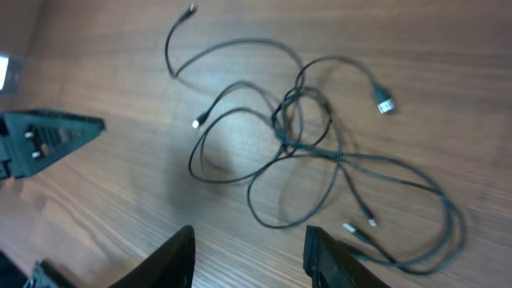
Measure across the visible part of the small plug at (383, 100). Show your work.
Physical size ~ 3.4 cm
Endpoints: (377, 87), (389, 111)
Size in pixels = sqrt((389 - 377)**2 + (111 - 87)**2) = 27 px
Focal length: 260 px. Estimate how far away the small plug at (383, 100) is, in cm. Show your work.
Distance from the camera = focal length * physical size / size in pixels = 260 * 3.4 / 27 = 32.7 cm
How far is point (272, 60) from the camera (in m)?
0.390
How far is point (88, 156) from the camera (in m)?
0.557
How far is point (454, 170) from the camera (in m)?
0.270
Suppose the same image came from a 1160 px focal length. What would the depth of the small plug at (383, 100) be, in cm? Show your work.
Distance from the camera = focal length * physical size / size in pixels = 1160 * 3.4 / 27 = 146.1 cm
